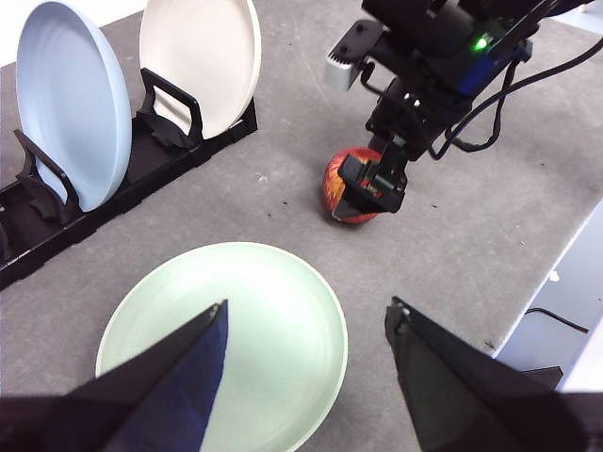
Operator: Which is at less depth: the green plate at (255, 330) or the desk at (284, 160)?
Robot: green plate
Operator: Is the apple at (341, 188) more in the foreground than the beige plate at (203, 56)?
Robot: Yes.
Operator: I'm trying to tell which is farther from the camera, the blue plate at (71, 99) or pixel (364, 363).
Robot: blue plate at (71, 99)
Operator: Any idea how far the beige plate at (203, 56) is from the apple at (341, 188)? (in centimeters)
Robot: 24.9
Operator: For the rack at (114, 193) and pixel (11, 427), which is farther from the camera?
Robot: rack at (114, 193)
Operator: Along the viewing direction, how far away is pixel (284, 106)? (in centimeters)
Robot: 59.7
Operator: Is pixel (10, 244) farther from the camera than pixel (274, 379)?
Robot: Yes.
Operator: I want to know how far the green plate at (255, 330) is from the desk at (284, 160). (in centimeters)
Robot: 22.8
